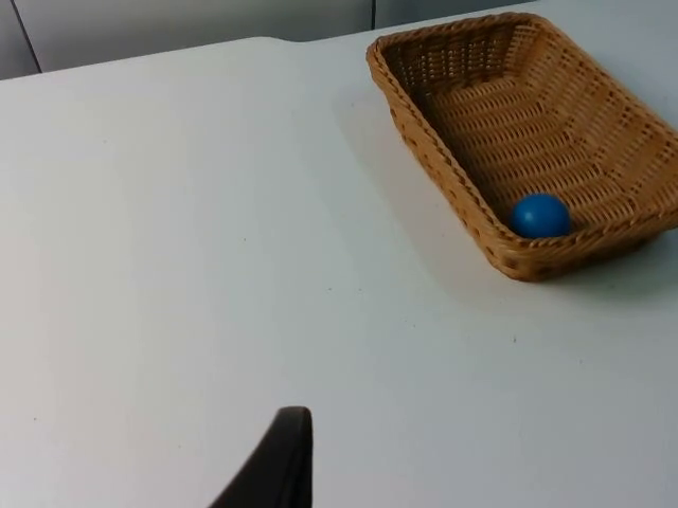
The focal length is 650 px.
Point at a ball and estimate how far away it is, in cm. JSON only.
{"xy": [540, 215], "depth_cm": 49.4}
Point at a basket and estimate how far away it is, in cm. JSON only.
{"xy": [445, 175], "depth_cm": 50.3}
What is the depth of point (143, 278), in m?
0.505
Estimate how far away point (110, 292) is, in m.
0.495
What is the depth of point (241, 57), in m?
0.723
